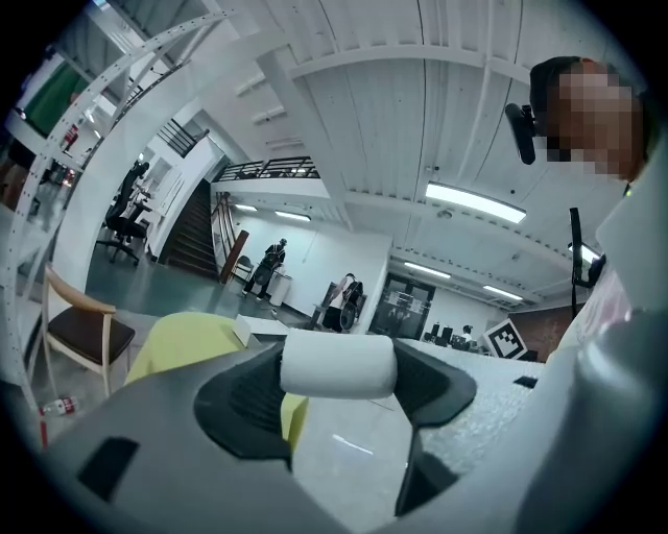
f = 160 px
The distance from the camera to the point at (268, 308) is 10.0 feet.
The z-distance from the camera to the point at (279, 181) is 11.4 feet.
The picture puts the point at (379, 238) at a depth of 12.3 feet.
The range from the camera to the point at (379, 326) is 18.3 feet.
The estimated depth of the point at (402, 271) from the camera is 17.8 feet.
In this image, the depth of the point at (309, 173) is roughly 11.7 feet.
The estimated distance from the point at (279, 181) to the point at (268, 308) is 9.7 feet.
